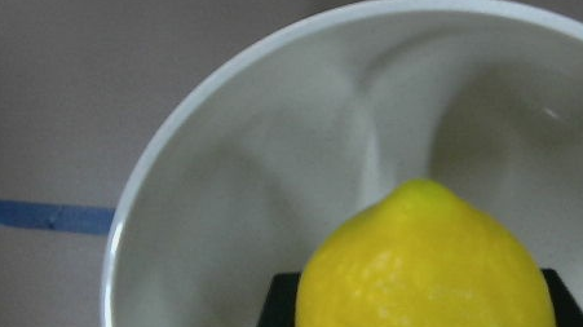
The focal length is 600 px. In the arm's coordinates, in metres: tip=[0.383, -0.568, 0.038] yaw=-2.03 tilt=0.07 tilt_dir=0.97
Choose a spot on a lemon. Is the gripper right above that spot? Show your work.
Lemon: pixel (427, 291)
Going straight down, the gripper lands at: (412, 240)
Offset right in the picture ≈ 0.003 m
Offset up in the picture ≈ 0.021 m, ignoring height (the point only appears below the landing spot because of the viewpoint)
Picture right, in the arm's axes = (cos(yaw), sin(yaw)) = (cos(-2.03), sin(-2.03)) = (-0.443, -0.896)
Picture up, in the arm's axes = (-sin(yaw), cos(yaw)) = (0.896, -0.443)
Move = offset right * picture right + offset up * picture up = 0.003 * (-0.443, -0.896) + 0.021 * (0.896, -0.443) = (0.017, -0.012) m
Goal = tip + move = (0.383, -0.568) + (0.017, -0.012) = (0.400, -0.580) m
Distance to move = sqrt(0.017^2 + (-0.012)^2) = 0.021 m
Lined up (within 0.02 m)? 0.021 >= 0.02, so no
